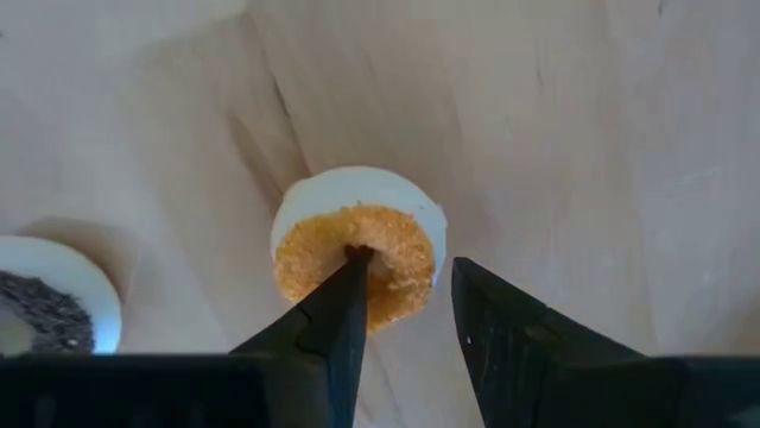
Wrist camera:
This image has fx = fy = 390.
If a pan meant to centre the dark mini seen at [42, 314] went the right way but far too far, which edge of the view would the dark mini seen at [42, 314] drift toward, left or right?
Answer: right
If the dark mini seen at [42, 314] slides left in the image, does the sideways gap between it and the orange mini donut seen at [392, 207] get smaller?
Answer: no
